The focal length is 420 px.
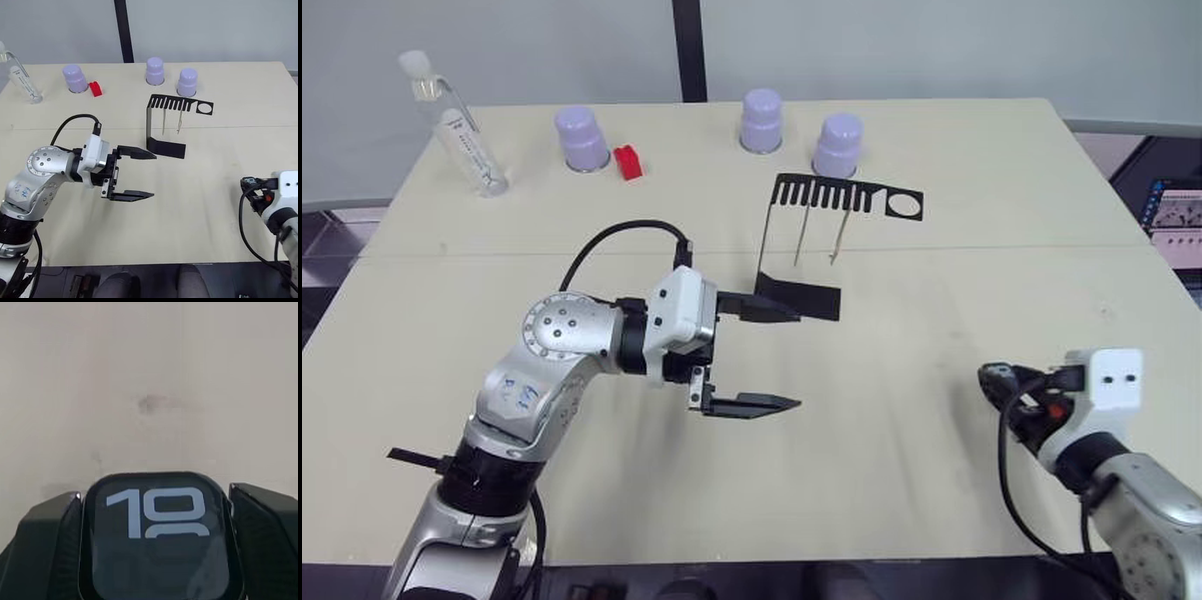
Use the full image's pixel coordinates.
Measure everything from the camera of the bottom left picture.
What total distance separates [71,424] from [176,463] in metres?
0.04

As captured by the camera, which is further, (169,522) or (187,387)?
(187,387)

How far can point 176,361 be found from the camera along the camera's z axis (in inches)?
7.16

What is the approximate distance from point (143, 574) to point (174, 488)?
22 mm

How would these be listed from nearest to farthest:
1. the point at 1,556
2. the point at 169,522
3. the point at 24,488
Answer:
the point at 1,556
the point at 169,522
the point at 24,488

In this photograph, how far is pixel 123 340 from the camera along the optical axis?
7.50 inches

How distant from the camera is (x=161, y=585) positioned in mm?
88

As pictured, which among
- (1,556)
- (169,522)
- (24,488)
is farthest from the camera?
(24,488)

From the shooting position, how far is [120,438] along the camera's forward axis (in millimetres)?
156

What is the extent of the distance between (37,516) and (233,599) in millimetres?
43

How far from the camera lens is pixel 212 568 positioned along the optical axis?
0.09 m

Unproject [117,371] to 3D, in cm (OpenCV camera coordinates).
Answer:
(-1.3, -3.3, 17.8)

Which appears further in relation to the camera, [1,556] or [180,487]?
[180,487]

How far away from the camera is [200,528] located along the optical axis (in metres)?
0.10

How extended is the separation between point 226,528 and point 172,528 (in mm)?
12

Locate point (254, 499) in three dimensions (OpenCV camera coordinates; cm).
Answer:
(2.1, 1.0, 8.6)

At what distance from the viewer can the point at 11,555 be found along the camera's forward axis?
0.220 feet

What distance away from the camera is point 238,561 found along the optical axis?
91 mm

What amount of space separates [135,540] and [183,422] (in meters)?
0.08

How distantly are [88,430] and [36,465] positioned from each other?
0.02 metres

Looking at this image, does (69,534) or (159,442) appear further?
(159,442)

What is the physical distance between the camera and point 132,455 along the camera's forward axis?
0.498ft

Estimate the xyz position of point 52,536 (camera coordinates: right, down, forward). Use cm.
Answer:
(-1.6, 1.5, 7.0)
